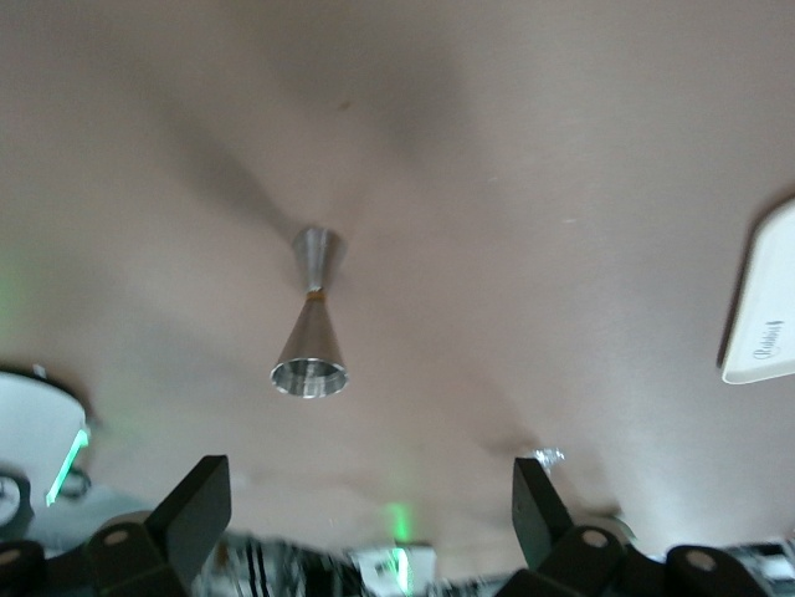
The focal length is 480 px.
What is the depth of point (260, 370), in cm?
50.4
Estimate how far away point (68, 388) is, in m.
0.51
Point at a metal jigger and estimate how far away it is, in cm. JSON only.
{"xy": [311, 370], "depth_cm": 31.0}
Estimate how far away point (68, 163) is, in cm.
29.6
